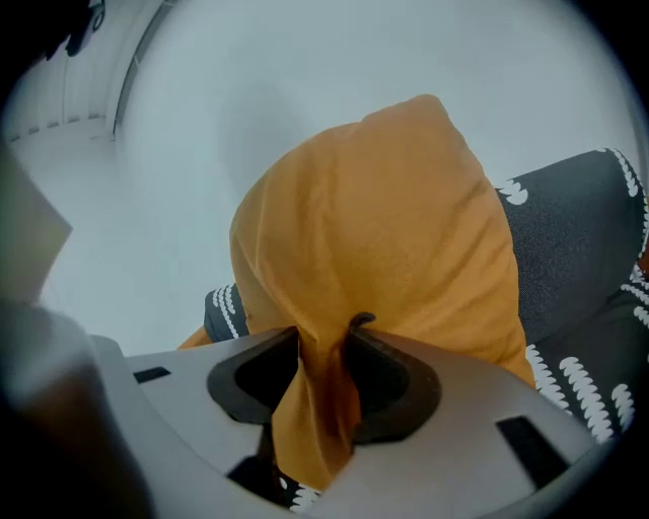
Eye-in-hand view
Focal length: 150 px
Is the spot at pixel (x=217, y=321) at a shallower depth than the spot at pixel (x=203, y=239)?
no

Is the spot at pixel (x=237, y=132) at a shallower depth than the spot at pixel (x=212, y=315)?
yes

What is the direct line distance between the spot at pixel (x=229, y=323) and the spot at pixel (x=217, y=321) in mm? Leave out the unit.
102

